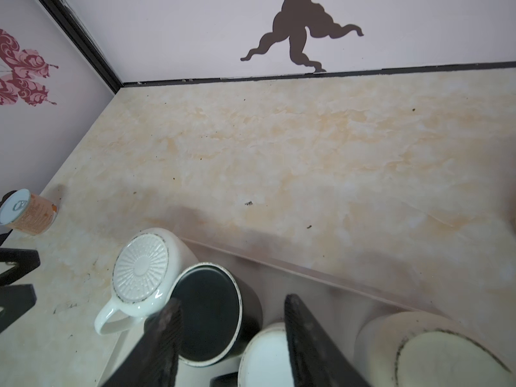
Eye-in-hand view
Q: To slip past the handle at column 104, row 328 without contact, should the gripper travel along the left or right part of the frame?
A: right
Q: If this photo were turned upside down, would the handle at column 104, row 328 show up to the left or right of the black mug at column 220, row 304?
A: right
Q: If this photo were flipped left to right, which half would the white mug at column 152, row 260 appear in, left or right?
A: right
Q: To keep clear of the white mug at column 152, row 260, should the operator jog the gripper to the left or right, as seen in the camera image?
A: right
